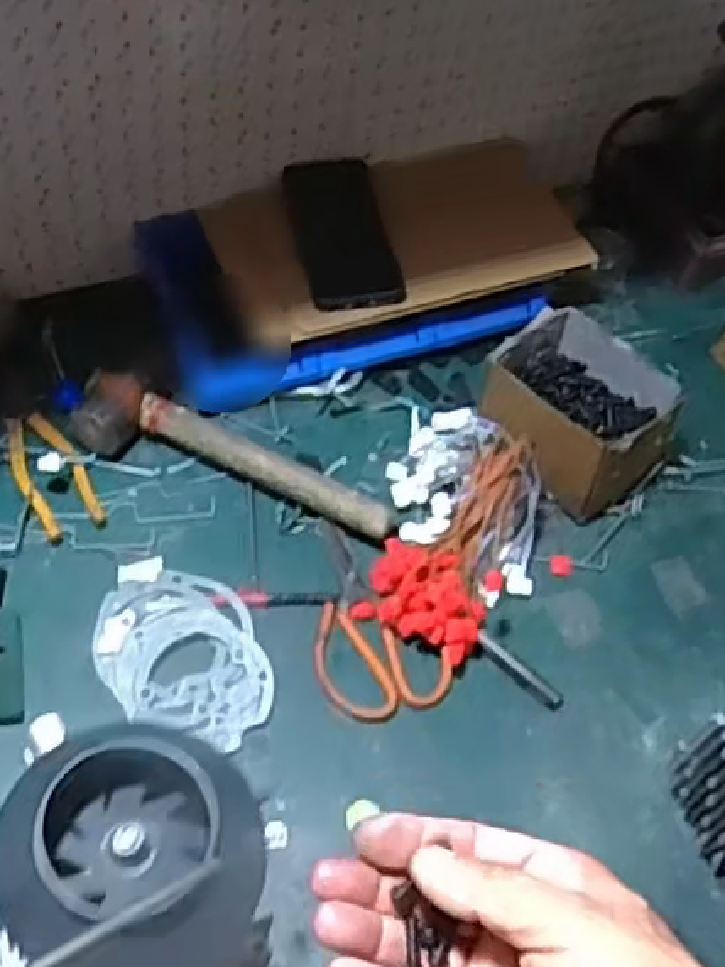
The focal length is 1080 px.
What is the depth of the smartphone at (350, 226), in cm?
94.9
